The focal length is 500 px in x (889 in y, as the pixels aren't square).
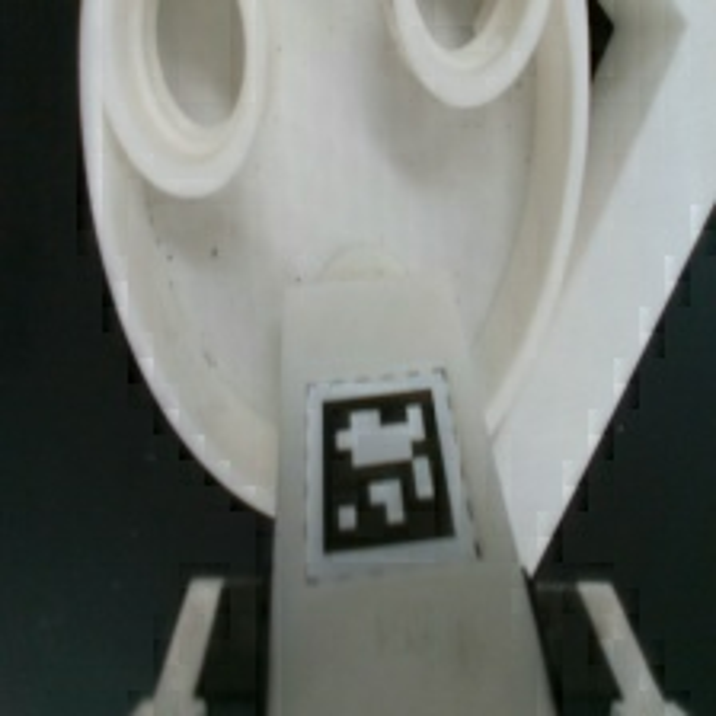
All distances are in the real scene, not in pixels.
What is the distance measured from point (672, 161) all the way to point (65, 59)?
0.143m

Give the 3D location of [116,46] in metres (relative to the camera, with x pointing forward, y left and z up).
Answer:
(0.103, 0.050, 0.035)

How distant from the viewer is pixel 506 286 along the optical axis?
12.7 cm

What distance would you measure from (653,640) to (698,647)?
1.6cm

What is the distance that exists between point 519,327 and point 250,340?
67 mm

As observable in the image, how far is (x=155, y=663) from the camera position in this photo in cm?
16.0

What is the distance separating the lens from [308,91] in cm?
12.4

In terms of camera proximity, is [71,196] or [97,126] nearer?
[97,126]

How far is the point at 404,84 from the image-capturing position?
124mm

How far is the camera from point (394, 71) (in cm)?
12.3

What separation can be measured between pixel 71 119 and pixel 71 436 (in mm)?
50

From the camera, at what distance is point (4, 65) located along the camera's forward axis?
126 mm

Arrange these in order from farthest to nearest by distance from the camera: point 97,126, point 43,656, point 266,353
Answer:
point 43,656 → point 266,353 → point 97,126

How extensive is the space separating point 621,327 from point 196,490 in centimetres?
11.6

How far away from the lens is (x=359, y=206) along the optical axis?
0.424ft

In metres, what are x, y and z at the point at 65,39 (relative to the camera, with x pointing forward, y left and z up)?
(0.126, 0.074, 0.044)

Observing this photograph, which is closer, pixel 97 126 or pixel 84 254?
pixel 97 126

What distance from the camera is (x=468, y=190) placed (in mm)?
128

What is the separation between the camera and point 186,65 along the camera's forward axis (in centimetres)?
12.0

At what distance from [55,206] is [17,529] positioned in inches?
2.27

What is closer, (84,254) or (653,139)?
(653,139)

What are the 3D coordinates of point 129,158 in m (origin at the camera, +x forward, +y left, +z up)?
(0.109, 0.050, 0.023)

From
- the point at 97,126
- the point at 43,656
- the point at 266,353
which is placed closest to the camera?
the point at 97,126
